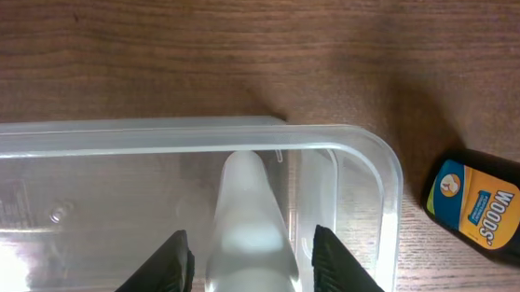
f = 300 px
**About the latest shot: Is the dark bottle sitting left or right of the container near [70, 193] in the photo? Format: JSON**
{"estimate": "right"}

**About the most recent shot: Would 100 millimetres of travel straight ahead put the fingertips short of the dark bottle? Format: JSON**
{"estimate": false}

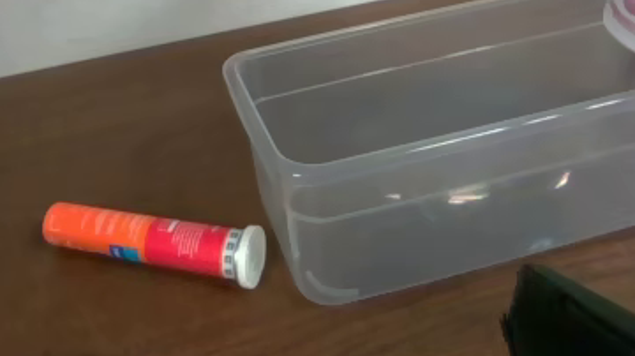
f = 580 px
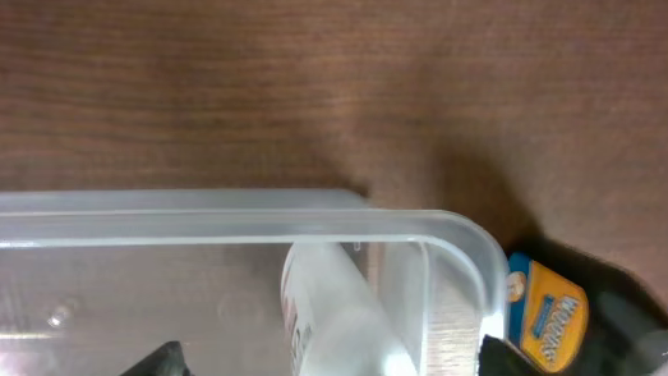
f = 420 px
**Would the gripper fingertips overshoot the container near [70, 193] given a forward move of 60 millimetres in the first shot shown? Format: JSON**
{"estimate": false}

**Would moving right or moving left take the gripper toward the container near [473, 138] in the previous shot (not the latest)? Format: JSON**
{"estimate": "right"}

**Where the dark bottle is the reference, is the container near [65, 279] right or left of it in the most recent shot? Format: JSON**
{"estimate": "left"}

